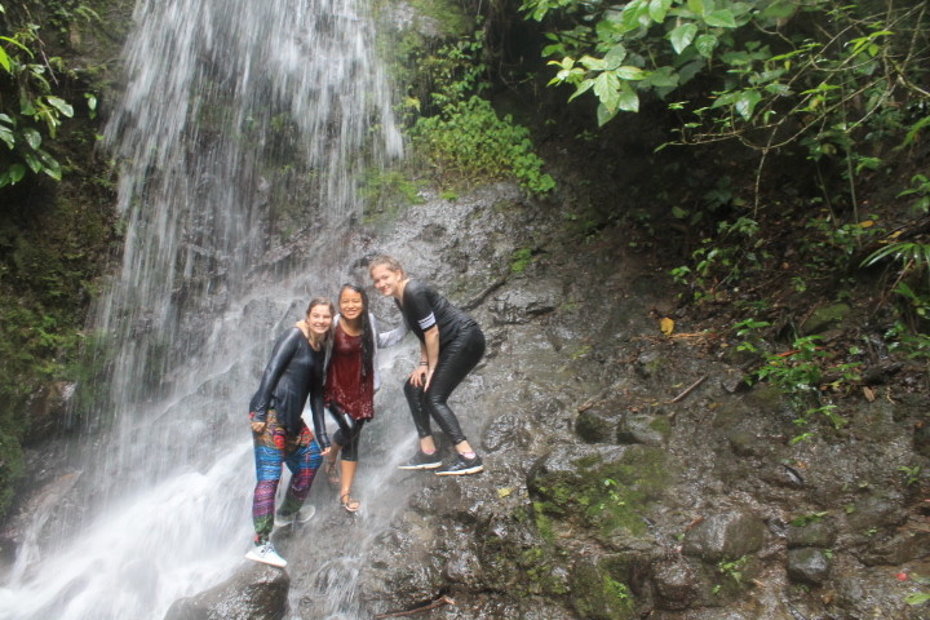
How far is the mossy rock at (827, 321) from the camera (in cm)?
402.3
